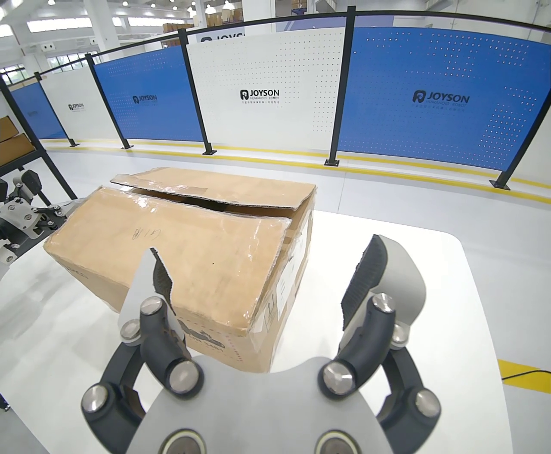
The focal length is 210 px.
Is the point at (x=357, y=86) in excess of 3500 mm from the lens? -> No
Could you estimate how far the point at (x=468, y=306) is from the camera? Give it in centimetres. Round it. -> The point at (x=468, y=306) sits about 33 cm away.
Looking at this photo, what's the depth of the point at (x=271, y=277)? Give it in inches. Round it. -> Approximately 8 in.
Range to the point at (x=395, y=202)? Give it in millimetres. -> Approximately 1608 mm.
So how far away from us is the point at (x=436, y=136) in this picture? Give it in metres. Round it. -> The camera is 1.72 m from the point at (x=436, y=136).
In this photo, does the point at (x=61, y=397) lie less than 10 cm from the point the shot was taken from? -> No
